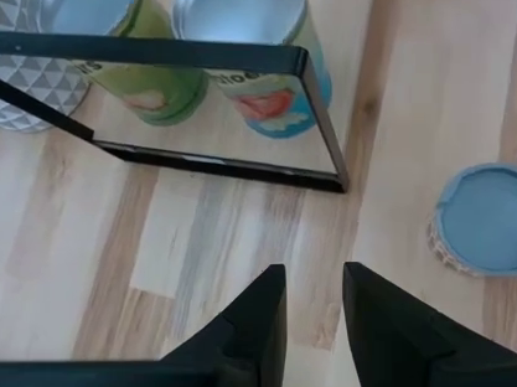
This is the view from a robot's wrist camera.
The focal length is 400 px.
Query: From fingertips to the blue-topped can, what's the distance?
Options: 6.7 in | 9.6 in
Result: 6.7 in
